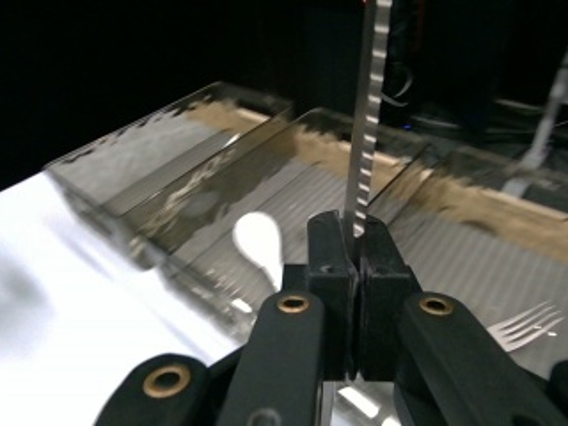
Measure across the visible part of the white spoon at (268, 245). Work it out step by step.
True size ≈ 3.8 cm
Edges: (252, 261), (279, 236)
Apparent size = sqrt((279 - 252)^2 + (261 - 236)^2) = 37 px
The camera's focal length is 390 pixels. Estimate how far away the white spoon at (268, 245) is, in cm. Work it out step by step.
Depth = focal length * true size / apparent size = 390 * 3.8 / 37 = 40.1 cm
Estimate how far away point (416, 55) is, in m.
1.782
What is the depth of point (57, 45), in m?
0.736
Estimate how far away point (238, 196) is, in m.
0.454
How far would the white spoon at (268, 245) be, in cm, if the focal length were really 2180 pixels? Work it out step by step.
Depth = focal length * true size / apparent size = 2180 * 3.8 / 37 = 223.9 cm
